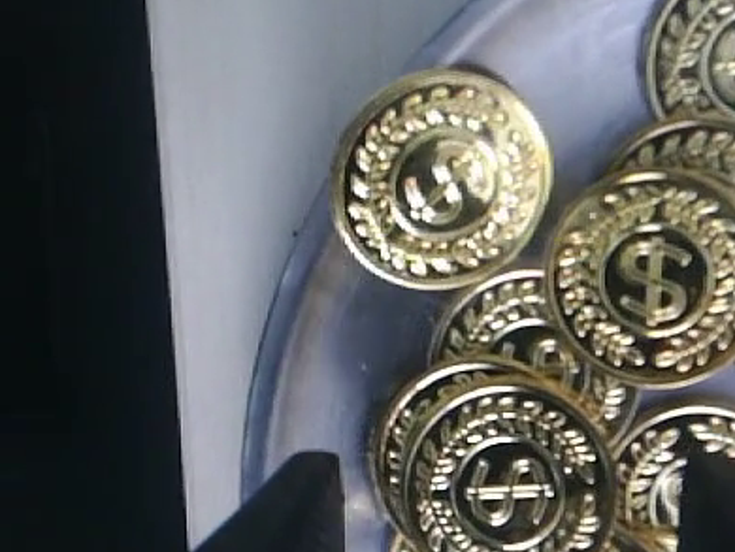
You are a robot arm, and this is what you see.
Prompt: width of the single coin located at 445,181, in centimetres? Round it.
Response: 3 cm

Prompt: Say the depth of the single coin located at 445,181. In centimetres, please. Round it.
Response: 14 cm

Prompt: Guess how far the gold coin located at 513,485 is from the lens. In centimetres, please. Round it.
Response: 15 cm

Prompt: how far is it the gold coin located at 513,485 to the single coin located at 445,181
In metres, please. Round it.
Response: 0.05 m

